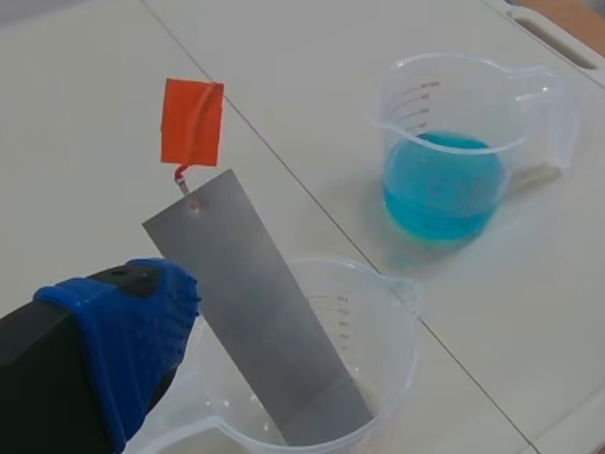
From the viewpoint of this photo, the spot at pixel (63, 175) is 44.9 centimeters away.
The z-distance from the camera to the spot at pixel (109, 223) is 41.9 centimeters.
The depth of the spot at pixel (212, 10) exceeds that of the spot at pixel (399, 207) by 18.9 centimeters.
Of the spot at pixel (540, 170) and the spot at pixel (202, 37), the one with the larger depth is the spot at pixel (202, 37).
